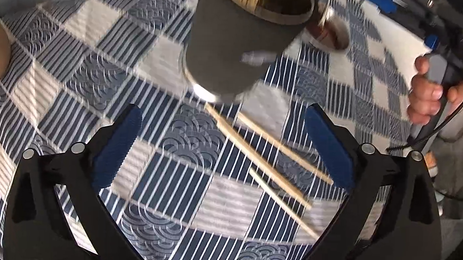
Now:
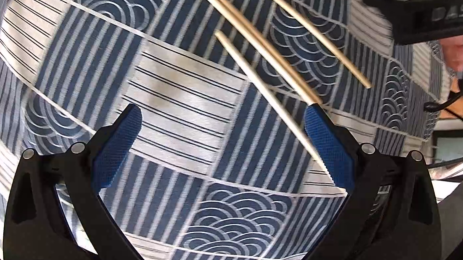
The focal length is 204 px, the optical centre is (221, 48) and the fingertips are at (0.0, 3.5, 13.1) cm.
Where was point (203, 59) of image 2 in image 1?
[242, 184]
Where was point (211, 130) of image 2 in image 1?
[246, 217]
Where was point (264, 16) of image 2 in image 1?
[273, 157]
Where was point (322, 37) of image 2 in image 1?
[304, 161]
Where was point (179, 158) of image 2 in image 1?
[230, 231]
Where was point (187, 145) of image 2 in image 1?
[235, 224]
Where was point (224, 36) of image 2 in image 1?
[253, 170]
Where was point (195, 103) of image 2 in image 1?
[238, 205]
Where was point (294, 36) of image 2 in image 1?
[288, 166]
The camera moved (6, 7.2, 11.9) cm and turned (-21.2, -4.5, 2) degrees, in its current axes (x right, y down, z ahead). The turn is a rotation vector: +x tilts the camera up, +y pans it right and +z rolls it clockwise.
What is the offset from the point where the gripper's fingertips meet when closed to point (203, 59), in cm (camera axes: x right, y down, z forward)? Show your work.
In image 1: (242, 184)
Lens distortion: too large to triangulate
Depth by eye ~ 13.2 cm
Right of the camera = (x - centre x) * depth / focal length = (203 - 221) * 13.2 / 204 = -1.2 cm
Down from the camera = (y - centre y) * depth / focal length = (59 - 48) * 13.2 / 204 = 0.7 cm
Offset = (right, down, depth) - fingertips = (-1.2, 0.7, 13.2) - (0.0, 3.5, 13.1) = (-1.2, -2.8, 0.1) cm
If I closed now, would that point be between the fingertips? no
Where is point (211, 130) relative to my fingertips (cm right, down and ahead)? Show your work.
In image 1: (246, 217)
Lens distortion: too large to triangulate
Depth by eye ~ 12.2 cm
Right of the camera ~ -0.7 cm
Down from the camera ~ 5.2 cm
Offset = (right, down, depth) - fingertips = (-0.7, 5.2, 12.2) - (0.0, 3.5, 13.1) = (-0.7, 1.7, -0.9) cm
If I closed now, would that point be between the fingertips? maybe
